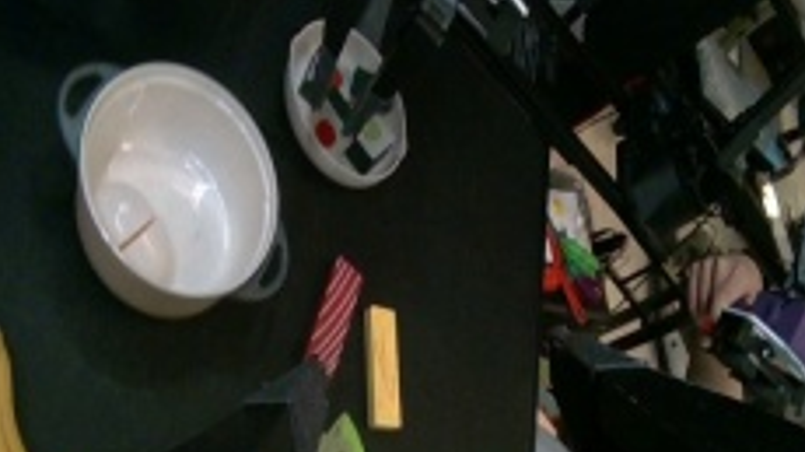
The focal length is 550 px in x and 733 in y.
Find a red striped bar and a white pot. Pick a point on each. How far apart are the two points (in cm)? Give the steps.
Red striped bar: at (344, 289), depth ≈ 43.9 cm
White pot: at (176, 197), depth ≈ 37.0 cm
Offset in the image plane ≈ 11.6 cm
Depth offset = 43.9 - 37.0 = 6.9 cm
Total distance = sqrt(offset in the image plane^2 + depth offset^2) = sqrt(11.6^2 + 6.9^2) = 13.5 cm
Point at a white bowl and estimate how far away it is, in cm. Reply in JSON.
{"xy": [302, 47], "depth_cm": 44.7}
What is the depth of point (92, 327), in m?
0.322
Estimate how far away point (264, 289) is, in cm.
35.3
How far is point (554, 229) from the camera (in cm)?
89.3
